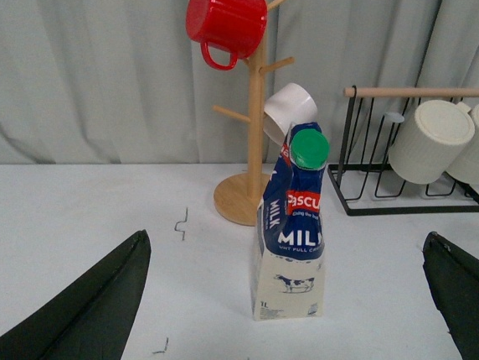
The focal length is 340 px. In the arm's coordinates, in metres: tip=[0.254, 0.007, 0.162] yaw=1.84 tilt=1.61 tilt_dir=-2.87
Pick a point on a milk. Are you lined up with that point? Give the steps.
Milk: pixel (294, 234)
Going straight down, the gripper lands: below the picture
Gap right in the picture ~ 0.031 m
Gap up in the picture ~ 0.135 m
Picture right, in the arm's axes = (cos(yaw), sin(yaw)) = (cos(1.84), sin(1.84)) = (-0.266, 0.964)
Picture up, in the arm's axes = (-sin(yaw), cos(yaw)) = (-0.964, -0.266)
Move = gap right * picture right + gap up * picture up = 0.031 * (-0.266, 0.964) + 0.135 * (-0.964, -0.266) = (-0.138, -0.006) m
New position = tip + move = (0.254, 0.007) + (-0.138, -0.006) = (0.116, 0.001) m
Length of the move = sqrt((-0.138)**2 + (-0.006)**2) = 0.138 m
Lined up (within 0.02 m)? 0.138 >= 0.02, so no
